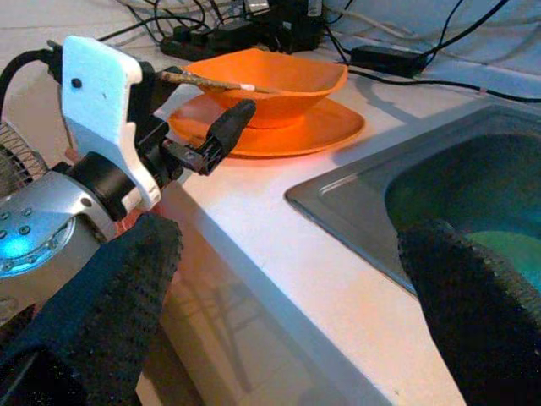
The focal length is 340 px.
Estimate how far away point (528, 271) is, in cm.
42.2
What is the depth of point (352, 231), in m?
0.259
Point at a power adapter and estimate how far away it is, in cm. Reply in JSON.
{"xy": [404, 63], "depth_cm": 58.3}
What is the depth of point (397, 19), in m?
0.612
